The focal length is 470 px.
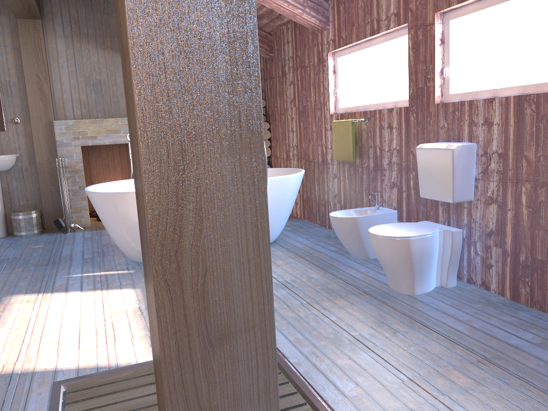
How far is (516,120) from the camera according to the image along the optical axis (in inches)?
102

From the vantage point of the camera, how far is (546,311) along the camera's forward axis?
2.55 metres

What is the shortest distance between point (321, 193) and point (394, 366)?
3.04 metres

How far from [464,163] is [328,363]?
151cm

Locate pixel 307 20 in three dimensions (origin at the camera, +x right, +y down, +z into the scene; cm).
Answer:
(31, -173, 445)

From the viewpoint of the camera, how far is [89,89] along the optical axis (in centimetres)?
585

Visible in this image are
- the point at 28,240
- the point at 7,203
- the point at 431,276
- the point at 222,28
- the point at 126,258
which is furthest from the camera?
the point at 7,203

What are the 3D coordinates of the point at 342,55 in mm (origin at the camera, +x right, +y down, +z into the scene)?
(635, -1393, 4418)

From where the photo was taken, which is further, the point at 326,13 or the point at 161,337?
the point at 326,13

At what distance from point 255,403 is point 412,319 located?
66.9 inches

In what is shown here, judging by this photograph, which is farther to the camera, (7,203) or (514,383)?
(7,203)

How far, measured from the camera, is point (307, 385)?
199 centimetres

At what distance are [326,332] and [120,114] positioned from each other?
180 inches

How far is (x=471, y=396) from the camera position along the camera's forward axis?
1.84m

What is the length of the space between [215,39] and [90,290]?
113 inches

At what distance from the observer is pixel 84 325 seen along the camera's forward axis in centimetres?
276

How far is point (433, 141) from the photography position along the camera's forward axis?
10.7ft

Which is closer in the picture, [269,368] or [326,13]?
[269,368]

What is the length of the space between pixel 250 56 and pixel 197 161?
0.79 ft

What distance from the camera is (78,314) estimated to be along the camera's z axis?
2.94 metres

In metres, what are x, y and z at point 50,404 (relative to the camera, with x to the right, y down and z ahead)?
(-0.92, 0.81, 1.94)

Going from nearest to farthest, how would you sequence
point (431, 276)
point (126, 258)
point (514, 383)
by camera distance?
1. point (514, 383)
2. point (431, 276)
3. point (126, 258)

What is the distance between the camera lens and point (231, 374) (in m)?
1.05
